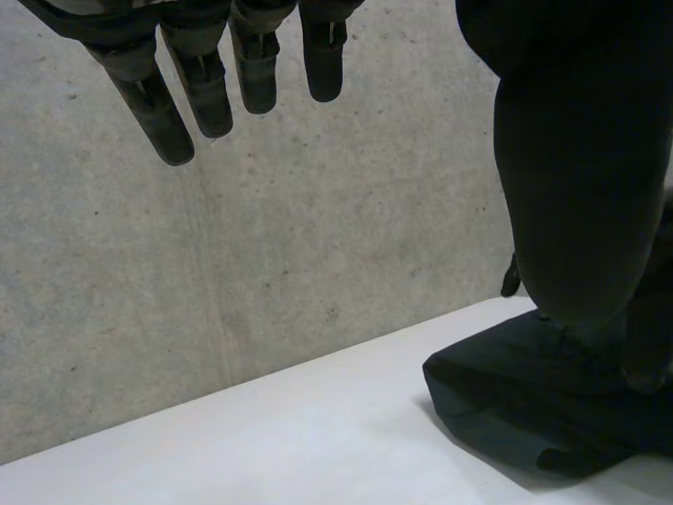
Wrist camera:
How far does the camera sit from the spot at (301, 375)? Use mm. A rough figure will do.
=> Maybe 681 millimetres.
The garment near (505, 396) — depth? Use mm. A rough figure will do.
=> 379 millimetres or so.
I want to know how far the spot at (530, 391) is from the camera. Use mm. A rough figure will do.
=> It's 369 millimetres away.
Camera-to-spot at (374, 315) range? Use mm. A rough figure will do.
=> 825 millimetres.
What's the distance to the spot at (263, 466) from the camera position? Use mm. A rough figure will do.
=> 418 millimetres.
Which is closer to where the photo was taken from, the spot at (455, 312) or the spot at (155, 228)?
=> The spot at (155, 228), by the look of it.
